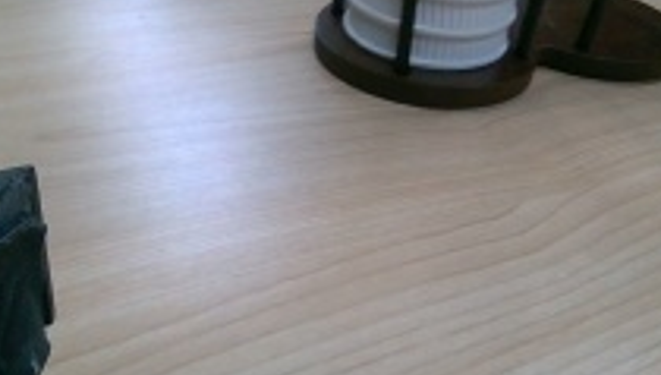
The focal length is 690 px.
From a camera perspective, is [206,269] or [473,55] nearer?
[206,269]

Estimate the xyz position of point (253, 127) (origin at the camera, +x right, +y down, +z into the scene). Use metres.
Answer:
(-0.031, -0.024, 0.270)

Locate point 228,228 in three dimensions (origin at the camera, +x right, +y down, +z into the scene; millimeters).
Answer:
(-33, 13, 220)

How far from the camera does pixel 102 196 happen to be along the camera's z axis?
227mm

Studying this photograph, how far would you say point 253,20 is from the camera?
353mm

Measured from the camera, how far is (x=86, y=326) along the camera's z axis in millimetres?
183

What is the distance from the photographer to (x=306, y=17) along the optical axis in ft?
1.189

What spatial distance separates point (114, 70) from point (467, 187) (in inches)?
6.27

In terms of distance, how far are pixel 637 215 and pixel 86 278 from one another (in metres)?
0.190

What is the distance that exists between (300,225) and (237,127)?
62mm

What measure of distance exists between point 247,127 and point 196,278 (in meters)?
0.086

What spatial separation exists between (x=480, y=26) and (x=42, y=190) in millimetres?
186

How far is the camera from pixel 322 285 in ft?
0.670

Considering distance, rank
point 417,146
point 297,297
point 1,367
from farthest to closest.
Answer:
1. point 417,146
2. point 297,297
3. point 1,367

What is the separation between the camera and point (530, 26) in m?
0.311

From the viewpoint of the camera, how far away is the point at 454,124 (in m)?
0.289

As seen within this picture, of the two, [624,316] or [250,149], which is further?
[250,149]

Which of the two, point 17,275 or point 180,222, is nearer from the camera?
point 17,275

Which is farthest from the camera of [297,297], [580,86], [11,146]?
[580,86]

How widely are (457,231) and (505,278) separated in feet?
0.080

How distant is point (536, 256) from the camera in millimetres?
225

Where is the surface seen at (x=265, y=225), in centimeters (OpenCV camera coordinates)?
(-2.1, 1.2, 22.4)

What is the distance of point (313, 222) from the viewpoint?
0.227 metres
